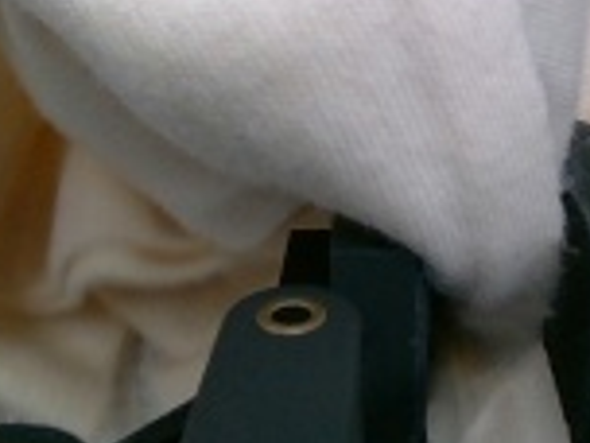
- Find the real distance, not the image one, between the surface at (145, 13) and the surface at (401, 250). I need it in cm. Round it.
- 3 centimeters
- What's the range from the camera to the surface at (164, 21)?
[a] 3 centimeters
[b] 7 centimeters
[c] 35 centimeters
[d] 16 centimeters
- [b] 7 centimeters
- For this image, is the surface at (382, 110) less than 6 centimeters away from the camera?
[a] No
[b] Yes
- [a] No
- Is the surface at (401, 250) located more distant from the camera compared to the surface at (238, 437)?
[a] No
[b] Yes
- [b] Yes
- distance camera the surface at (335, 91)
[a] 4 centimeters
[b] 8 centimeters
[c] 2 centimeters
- [b] 8 centimeters
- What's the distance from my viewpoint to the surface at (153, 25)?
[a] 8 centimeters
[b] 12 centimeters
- [a] 8 centimeters
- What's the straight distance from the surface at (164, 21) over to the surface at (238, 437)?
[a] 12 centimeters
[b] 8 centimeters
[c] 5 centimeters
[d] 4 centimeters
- [d] 4 centimeters
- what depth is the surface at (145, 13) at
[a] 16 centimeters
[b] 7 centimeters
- [b] 7 centimeters
